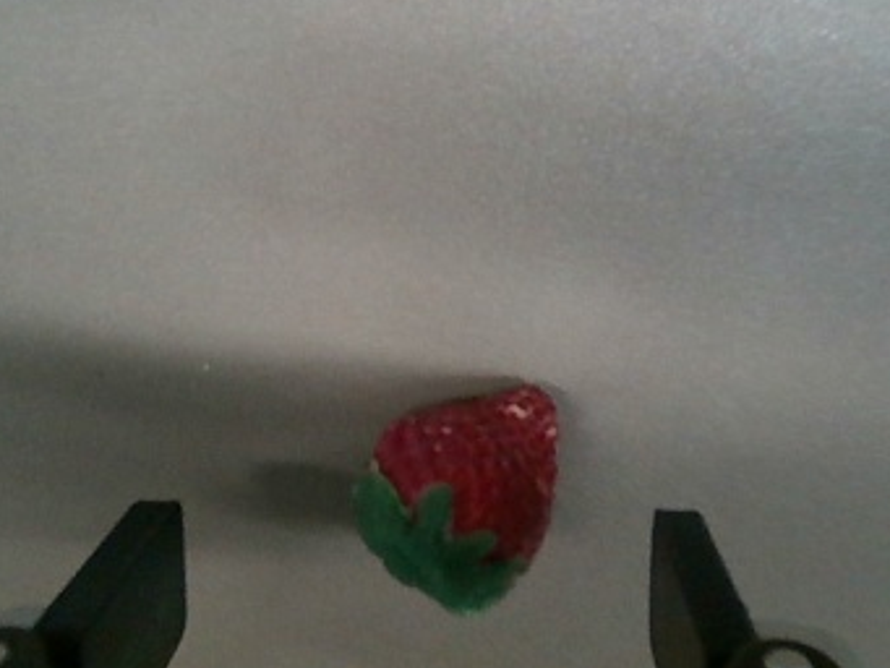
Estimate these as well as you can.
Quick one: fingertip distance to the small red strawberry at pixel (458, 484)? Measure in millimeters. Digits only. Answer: 21
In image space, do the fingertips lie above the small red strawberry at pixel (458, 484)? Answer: no
